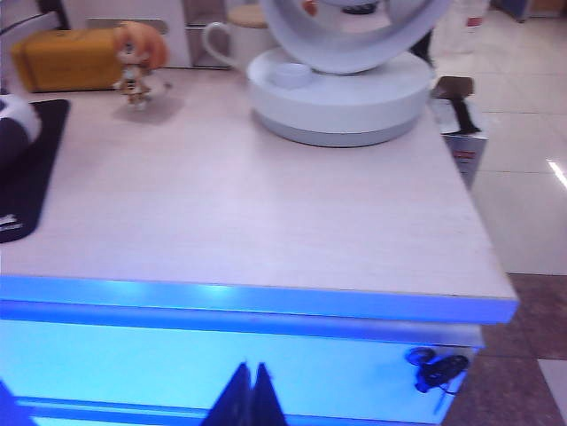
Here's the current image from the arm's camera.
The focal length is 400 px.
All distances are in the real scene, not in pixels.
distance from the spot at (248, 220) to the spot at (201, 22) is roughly 14.7 inches
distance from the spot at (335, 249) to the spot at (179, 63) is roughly 17.2 inches
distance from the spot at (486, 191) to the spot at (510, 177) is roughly 6.7 inches
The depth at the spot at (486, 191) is 64.8 inches.
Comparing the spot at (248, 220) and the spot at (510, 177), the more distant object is the spot at (510, 177).
